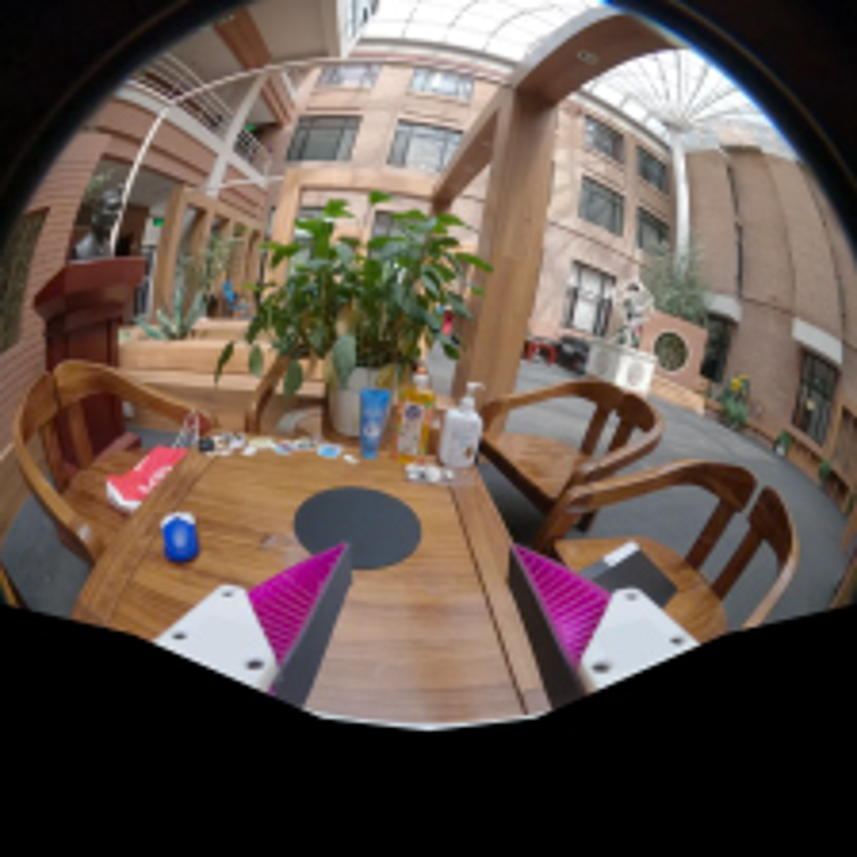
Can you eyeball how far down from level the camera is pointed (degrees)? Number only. 22
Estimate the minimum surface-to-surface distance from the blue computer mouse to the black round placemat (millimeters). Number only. 165
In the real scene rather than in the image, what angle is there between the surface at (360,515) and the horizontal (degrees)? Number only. 2
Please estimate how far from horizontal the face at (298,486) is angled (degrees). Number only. 0
